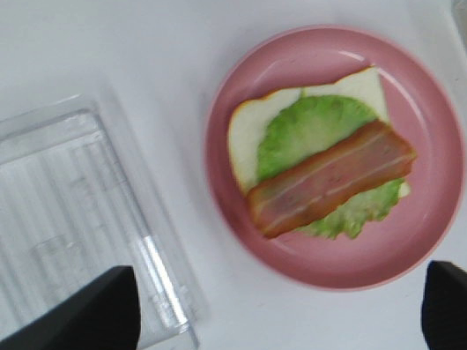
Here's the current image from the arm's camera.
- the plate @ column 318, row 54 forward distance from tips along the gripper's axis (millimeters): 264
- the bacon @ column 374, row 155 forward distance from tips along the gripper's axis (millimeters): 216
- the bacon @ column 374, row 155 horizontal offset from tool tip (millimeters; positive means left): -76
- the plate sideways distance from gripper (millimeters; count left as positive): -35
- Aim at the plate image vertical direction: up
